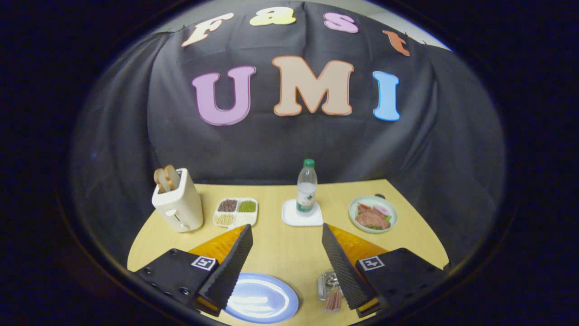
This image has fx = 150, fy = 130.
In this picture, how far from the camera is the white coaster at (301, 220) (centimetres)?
45.7 centimetres
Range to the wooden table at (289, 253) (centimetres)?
34.1 centimetres
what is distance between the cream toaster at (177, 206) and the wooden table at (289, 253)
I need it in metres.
0.343 metres
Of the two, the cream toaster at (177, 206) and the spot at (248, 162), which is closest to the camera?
the cream toaster at (177, 206)
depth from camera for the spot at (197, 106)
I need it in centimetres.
49.5 centimetres
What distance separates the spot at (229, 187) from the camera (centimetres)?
61.9 centimetres
